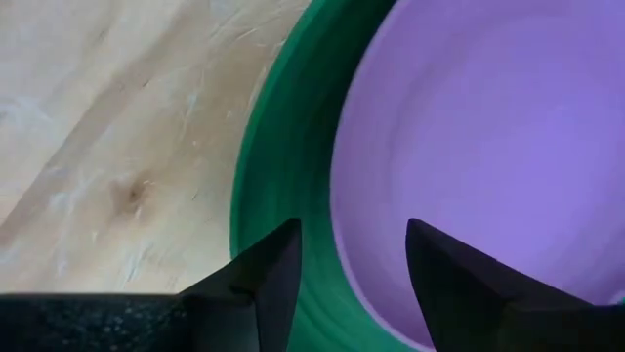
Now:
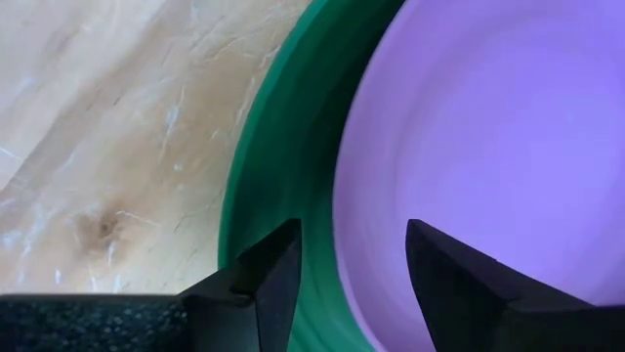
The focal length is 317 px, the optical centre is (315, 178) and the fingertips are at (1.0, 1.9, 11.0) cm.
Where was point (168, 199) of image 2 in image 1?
[188, 171]
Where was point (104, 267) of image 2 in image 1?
[132, 229]
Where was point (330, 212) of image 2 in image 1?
[328, 197]
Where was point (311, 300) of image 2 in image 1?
[313, 274]
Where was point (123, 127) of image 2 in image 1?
[151, 106]
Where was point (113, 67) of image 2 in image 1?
[144, 53]
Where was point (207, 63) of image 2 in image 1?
[224, 51]
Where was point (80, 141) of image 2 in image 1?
[115, 117]
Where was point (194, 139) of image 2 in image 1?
[211, 118]
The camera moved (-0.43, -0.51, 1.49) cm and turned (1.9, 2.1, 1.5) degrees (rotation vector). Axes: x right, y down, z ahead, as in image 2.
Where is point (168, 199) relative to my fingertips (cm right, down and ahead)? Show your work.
Match in image 1: (188, 171)
Lens distortion: small
Without the rotation = (188, 171) rotated by (-1.9, -2.1, -1.5) degrees = (174, 185)
Disparity in y = 185 - 199 = -14 px
Pixels from centre = 185 - 178 = 7 px
Depth = (focal length · move down - pixels from centre · move ahead) / disparity = (317 · (-0.51) - 7 · 1.49) / (-14) = (-161.67 - 10.43) / (-14) = -172.1 / (-14) = 12.3 cm
Right of the camera = (x - centre x) · depth / focal length = (168 - 315) · 12.3 / 317 = -5.7 cm
Down from the camera = (y - centre y) · depth / focal length = (199 - 178) · 12.3 / 317 = 0.8 cm
Offset = (right, down, depth) - fingertips = (-5.7, 0.8, 12.3) - (1.0, 1.9, 11.0) = (-6.7, -1.1, 1.3) cm
Between the fingers? no
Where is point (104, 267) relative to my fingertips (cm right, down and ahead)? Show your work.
Match in image 1: (132, 229)
Lens distortion: small
Without the rotation = (132, 229) rotated by (-1.9, -2.1, -1.5) degrees = (117, 246)
Disparity in y = 246 - 267 = -21 px
Pixels from centre = 246 - 178 = 68 px
Depth = (focal length · move down - pixels from centre · move ahead) / disparity = (317 · (-0.51) - 68 · 1.49) / (-21) = (-161.67 - 101.32) / (-21) = -262.99 / (-21) = 12.5 cm
Right of the camera = (x - centre x) · depth / focal length = (104 - 315) · 12.5 / 317 = -8.3 cm
Down from the camera = (y - centre y) · depth / focal length = (267 - 178) · 12.5 / 317 = 3.5 cm
Offset = (right, down, depth) - fingertips = (-8.3, 3.5, 12.5) - (1.0, 1.9, 11.0) = (-9.3, 1.6, 1.5) cm
Between the fingers? no
